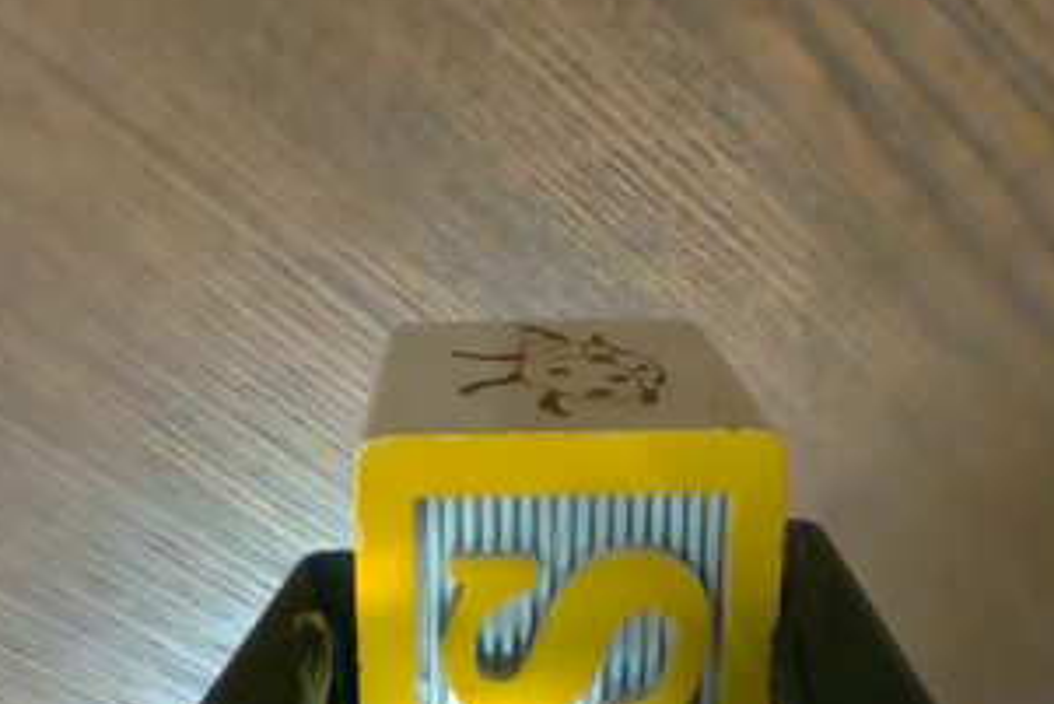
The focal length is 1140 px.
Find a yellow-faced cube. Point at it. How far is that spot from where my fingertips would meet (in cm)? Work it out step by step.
Where the fingertips would meet: at (526, 615), depth ≈ 9.5 cm
Yellow-faced cube: at (572, 467), depth ≈ 7.8 cm
Ahead = object depth − fingertip depth = 7.8 − 9.5 = -1.7 cm
Right of the fingertips ≈ 0.3 cm
Down from the fingertips ≈ -1.6 cm
Total distance = √(ahead² + right² + down²) = √((-1.7)² + 0.3² + (-1.6)²) = 2.4 cm
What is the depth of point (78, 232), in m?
0.161
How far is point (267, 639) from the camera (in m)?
0.077
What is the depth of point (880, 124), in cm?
17.9
